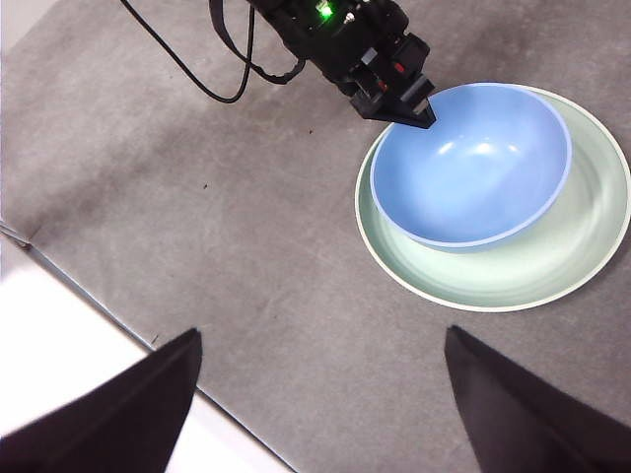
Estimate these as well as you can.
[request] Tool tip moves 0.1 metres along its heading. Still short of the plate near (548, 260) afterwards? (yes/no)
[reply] Yes
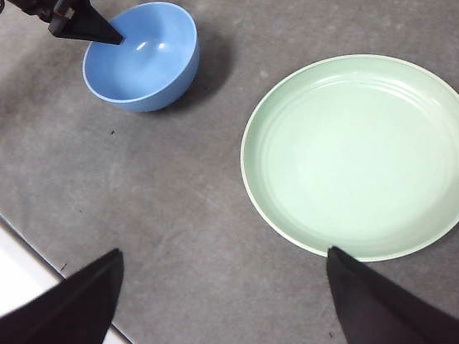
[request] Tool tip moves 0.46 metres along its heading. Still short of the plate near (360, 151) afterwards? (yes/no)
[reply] No
